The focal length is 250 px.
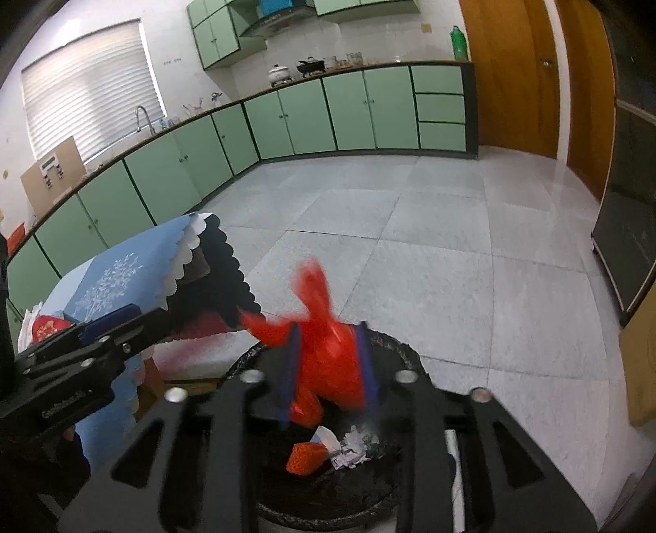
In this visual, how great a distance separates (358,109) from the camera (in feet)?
5.456

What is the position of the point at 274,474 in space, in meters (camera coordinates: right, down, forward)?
(-0.095, 0.353, 0.313)

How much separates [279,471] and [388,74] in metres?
2.089

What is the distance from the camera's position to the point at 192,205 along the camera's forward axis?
1.830 m

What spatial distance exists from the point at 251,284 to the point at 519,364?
994mm

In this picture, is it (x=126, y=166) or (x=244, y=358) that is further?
(x=126, y=166)

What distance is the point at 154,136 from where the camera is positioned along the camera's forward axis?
134.7cm

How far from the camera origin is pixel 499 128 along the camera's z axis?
158.0 cm

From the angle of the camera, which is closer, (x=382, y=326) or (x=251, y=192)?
(x=382, y=326)

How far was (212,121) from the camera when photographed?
1.777 m

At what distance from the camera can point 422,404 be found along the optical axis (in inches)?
2.44

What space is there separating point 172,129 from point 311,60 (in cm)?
132.2

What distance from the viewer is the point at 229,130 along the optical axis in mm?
1976

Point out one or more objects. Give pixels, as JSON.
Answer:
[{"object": "black-lined bin", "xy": [405, 357]}]

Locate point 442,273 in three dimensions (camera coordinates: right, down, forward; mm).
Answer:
(395, 17, 819)

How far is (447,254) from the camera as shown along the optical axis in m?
0.878

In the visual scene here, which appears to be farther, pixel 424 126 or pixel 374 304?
pixel 424 126

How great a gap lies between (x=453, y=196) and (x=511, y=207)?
1.069 feet
